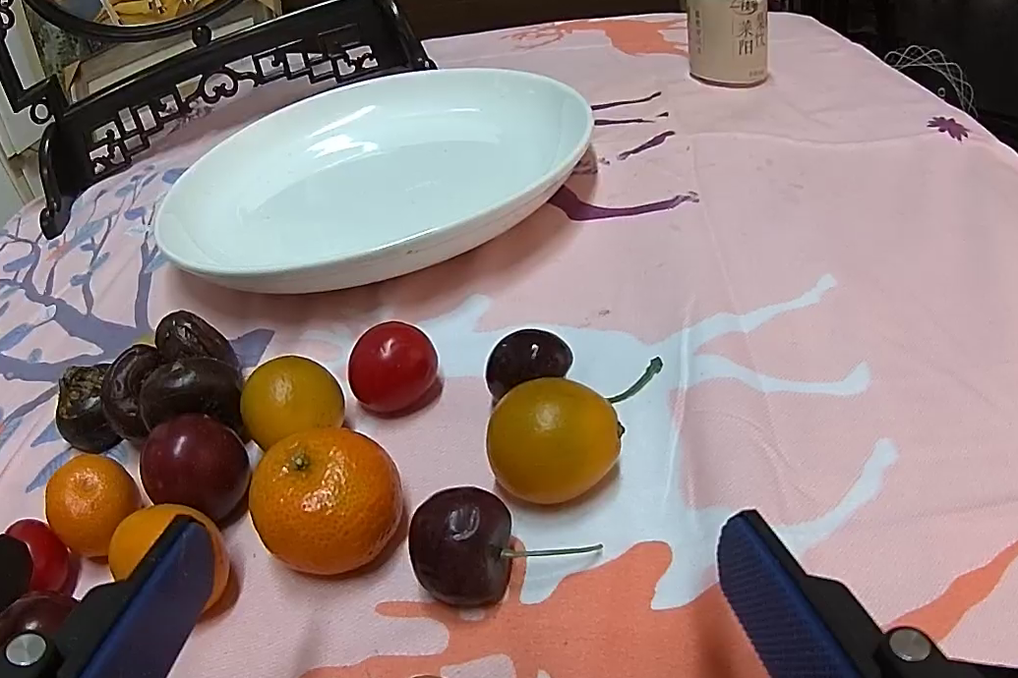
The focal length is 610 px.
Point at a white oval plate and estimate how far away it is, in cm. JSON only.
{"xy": [383, 177], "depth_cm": 35.7}
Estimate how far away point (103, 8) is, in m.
0.410
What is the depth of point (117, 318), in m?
0.306
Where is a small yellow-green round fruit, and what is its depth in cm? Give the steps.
Position in the image: (553, 439)
Endpoints: (487, 441), (620, 441)
Span in pixels = 620 - 487 = 133 px
Real span ≈ 3.7 cm
Distance = focal length · real span / span in pixels = 610 · 3.7 / 133 = 17.0 cm
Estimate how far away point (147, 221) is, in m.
0.402
